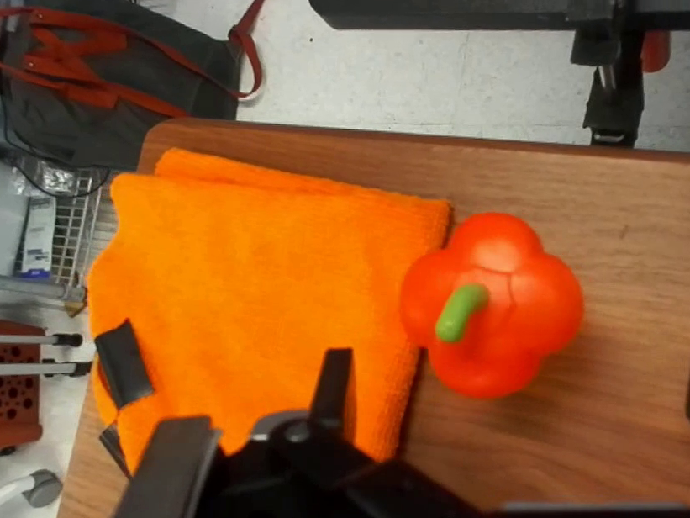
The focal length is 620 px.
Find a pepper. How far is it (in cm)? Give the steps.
Location: (499, 305)
Edges: (430, 362), (546, 252)
Size in the image = √((546 - 430)² + (362 - 252)²) = 160 px
Actual size ≈ 4.6 cm
Depth = focal length · actual size / size in the image = 620 · 4.6 / 160 = 17.8 cm
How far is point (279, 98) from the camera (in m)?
1.220
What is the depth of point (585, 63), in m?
0.251
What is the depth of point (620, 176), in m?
0.215
